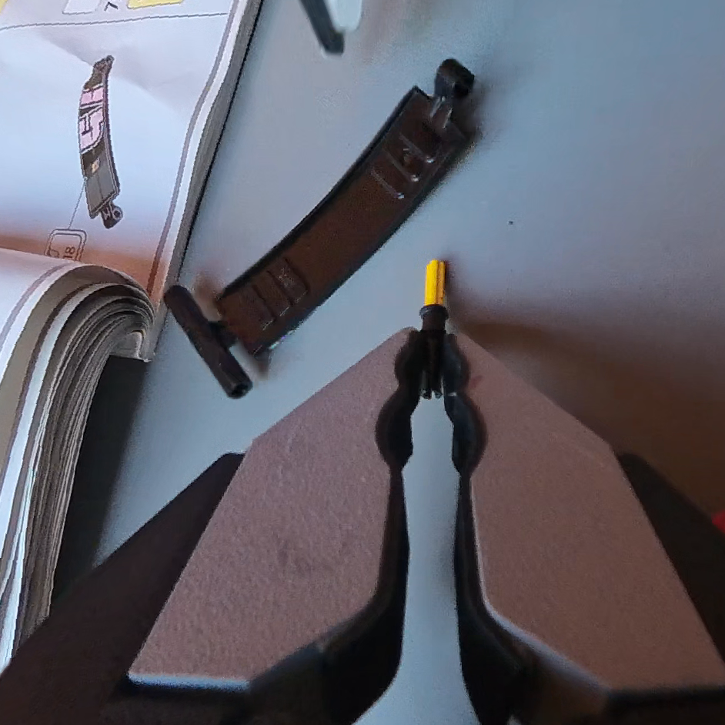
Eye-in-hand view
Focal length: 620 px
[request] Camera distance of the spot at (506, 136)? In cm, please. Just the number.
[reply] 17.0
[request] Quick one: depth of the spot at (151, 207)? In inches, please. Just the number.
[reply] 8.3
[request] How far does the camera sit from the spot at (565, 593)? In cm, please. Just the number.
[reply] 7.0
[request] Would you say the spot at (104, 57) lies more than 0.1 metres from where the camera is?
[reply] Yes
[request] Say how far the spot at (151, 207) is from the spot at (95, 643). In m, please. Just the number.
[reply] 0.164
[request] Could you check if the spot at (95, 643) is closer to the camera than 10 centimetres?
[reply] Yes
